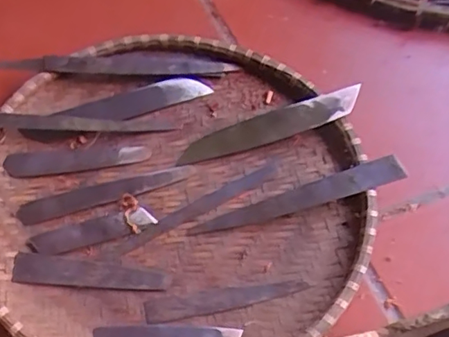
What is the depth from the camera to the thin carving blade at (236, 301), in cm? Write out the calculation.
Edge pixels: (144, 312), (310, 286)
Physical span across the view: about 13.7 cm
Span in the image = sqrt((310 - 144)^2 + (312 - 286)^2) = 168 px
Focal length: about 540 px
Distance = focal length * physical span / span in the image = 540 * 13.7 / 168 = 44.0 cm
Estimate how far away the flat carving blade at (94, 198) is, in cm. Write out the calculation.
Edge pixels: (17, 216), (193, 166)
Physical span across the view: about 16.4 cm
Span in the image = sqrt((193 - 17)^2 + (216 - 166)^2) = 183 px
Distance = focal length * physical span / span in the image = 540 * 16.4 / 183 = 48.4 cm
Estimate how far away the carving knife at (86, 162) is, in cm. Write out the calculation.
Edge pixels: (3, 166), (150, 156)
Physical span across the view: about 13.6 cm
Span in the image = sqrt((150 - 3)^2 + (166 - 156)^2) = 147 px
Distance = focal length * physical span / span in the image = 540 * 13.6 / 147 = 50.0 cm
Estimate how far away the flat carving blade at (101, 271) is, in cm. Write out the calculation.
Edge pixels: (13, 267), (171, 281)
Physical span across the view: about 13.4 cm
Span in the image = sqrt((171 - 13)^2 + (281 - 267)^2) = 159 px
Distance = focal length * physical span / span in the image = 540 * 13.4 / 159 = 45.5 cm
